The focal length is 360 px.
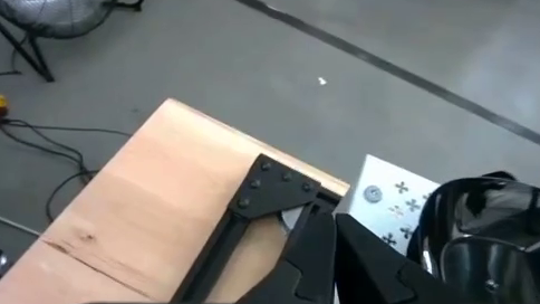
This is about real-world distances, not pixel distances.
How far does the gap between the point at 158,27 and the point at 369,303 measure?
1.758 m

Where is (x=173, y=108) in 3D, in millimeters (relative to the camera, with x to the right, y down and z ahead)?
(-94, -42, 368)

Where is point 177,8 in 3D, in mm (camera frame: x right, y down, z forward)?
(-419, -658, 1738)

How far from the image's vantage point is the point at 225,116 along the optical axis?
4.699 ft

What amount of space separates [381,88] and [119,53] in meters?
1.123

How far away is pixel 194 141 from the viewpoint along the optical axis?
349 millimetres

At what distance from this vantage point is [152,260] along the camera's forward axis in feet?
0.937

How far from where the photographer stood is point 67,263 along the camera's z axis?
279mm

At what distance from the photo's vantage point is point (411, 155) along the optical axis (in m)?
1.445

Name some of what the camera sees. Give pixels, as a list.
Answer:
- glossy black plate (516, 245)

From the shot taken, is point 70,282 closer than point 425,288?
No

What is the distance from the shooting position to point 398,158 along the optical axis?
1429mm

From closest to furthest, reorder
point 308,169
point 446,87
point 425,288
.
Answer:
point 425,288 → point 308,169 → point 446,87

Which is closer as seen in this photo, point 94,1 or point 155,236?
point 155,236

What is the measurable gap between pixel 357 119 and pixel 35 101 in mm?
1205

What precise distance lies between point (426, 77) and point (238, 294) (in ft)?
5.618

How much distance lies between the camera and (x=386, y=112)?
155.9 cm

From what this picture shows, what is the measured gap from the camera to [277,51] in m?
1.676
